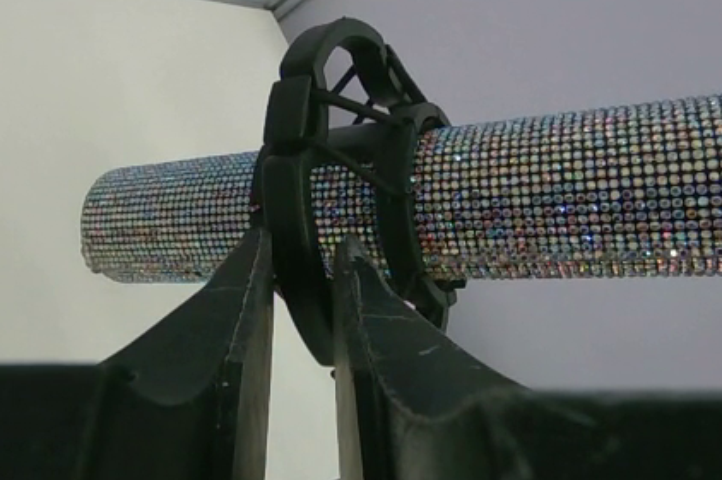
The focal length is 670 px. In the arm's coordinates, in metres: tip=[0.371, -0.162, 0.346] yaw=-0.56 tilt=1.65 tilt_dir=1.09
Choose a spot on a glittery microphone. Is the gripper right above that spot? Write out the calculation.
Glittery microphone: at (692, 187)
Going straight down, the gripper lands at: (300, 252)
Offset right in the picture: about 0.048 m
Offset up in the picture: about 0.006 m
Picture right, in the arm's axes = (cos(yaw), sin(yaw)) = (cos(-0.56), sin(-0.56)) = (0.847, -0.531)
Picture up, in the arm's axes = (-sin(yaw), cos(yaw)) = (0.531, 0.847)
Move = offset right * picture right + offset up * picture up = 0.048 * (0.847, -0.531) + 0.006 * (0.531, 0.847) = (0.044, -0.020) m
Target = tip + move = (0.371, -0.162) + (0.044, -0.020) = (0.415, -0.182) m
Distance to move = sqrt(0.044^2 + (-0.020)^2) = 0.048 m
Lined up (within 0.02 m)? 0.048 >= 0.02, so no
